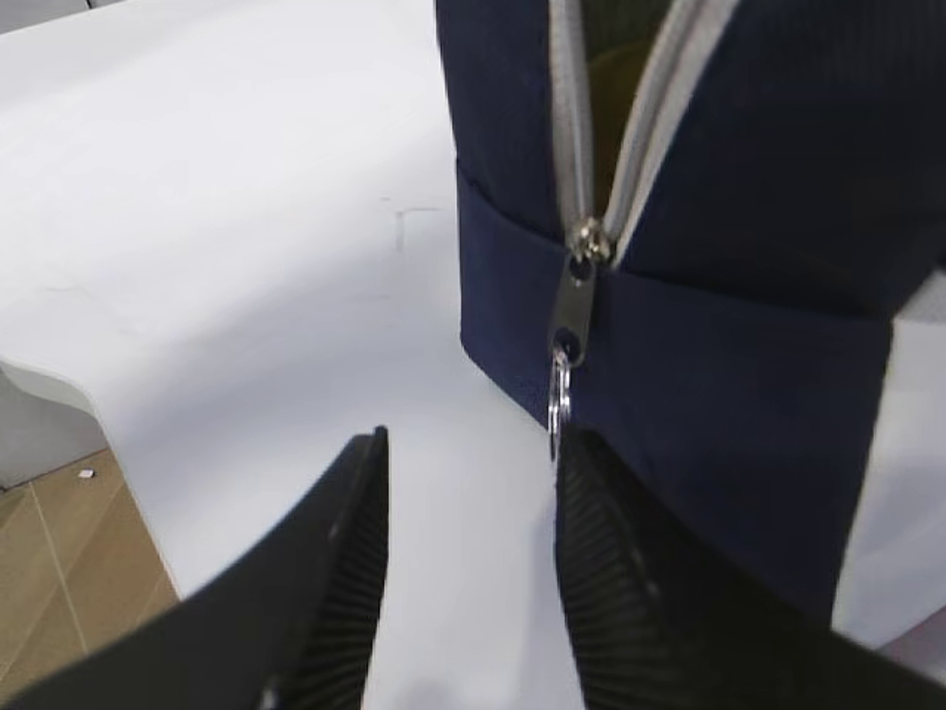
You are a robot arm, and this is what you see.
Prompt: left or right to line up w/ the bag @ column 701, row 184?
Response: right

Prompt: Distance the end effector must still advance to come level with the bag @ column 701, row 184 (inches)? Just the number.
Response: 0.5

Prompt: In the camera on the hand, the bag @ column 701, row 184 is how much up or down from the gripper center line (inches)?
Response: 1.8 up

